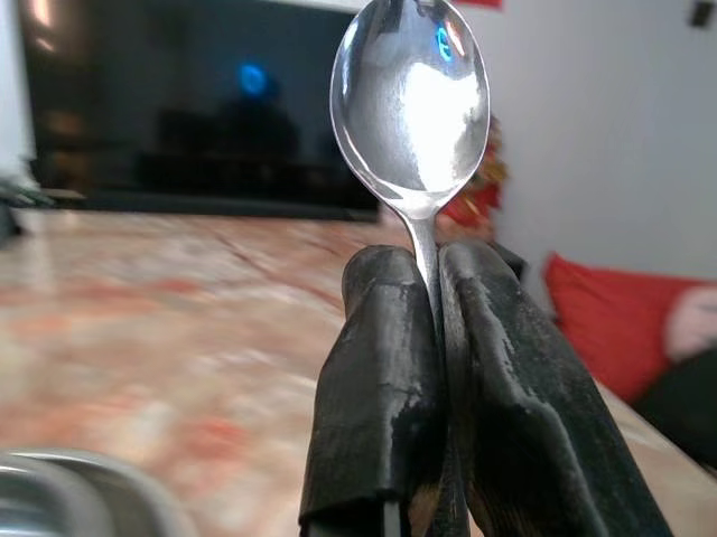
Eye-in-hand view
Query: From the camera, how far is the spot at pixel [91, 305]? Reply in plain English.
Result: The depth is 0.514 meters.
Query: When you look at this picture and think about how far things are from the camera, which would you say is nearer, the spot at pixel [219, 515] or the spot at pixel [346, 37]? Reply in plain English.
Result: Looks like the spot at pixel [346, 37].
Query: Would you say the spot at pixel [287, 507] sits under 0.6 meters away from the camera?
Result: Yep
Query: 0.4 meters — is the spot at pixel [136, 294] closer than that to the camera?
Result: Nope
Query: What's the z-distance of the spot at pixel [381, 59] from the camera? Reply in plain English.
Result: Maybe 0.113 meters.
